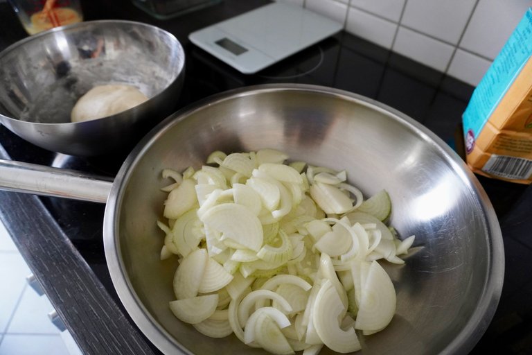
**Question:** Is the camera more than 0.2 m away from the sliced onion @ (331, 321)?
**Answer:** yes

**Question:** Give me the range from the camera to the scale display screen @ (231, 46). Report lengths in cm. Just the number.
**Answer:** 80.4

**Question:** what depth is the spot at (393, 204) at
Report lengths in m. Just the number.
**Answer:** 0.609

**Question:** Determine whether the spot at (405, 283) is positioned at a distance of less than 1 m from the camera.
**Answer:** yes

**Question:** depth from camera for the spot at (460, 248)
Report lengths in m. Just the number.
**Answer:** 0.531

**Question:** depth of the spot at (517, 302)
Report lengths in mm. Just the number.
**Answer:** 521

